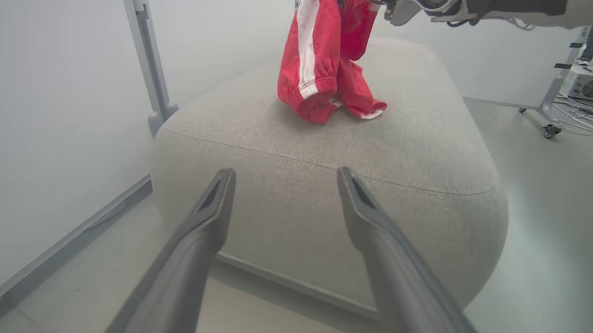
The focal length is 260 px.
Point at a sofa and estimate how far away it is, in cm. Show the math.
Position in the image: (426, 130)
Edges: (152, 179), (497, 171)
Size in pixels = sqrt((497 - 152)^2 + (179 - 171)^2) = 345 px
True size ≈ 53.5 cm
Depth = focal length * true size / size in pixels = 260 * 53.5 / 345 = 40.3 cm
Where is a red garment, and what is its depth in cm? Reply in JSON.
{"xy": [322, 61], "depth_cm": 29.3}
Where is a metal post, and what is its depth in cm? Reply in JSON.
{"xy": [139, 35], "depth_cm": 62.4}
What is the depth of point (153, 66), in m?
0.687
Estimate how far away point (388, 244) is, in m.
0.068
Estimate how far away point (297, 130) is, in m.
0.374
